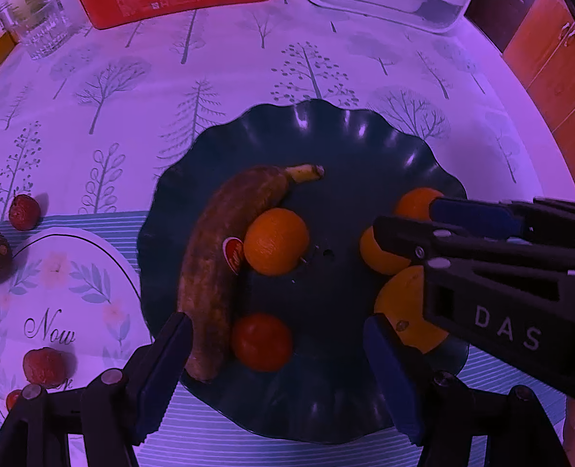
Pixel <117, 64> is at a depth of 275 millimetres.
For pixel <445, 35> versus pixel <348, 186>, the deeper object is pixel <445, 35>.
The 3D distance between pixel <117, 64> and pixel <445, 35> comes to 481 millimetres.
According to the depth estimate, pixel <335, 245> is 201 millimetres from the camera.
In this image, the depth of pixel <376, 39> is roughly 320 millimetres.
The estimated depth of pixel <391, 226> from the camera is 134 millimetres.
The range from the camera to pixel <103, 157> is 225 millimetres.
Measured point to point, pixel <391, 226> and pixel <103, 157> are 241 millimetres apart.
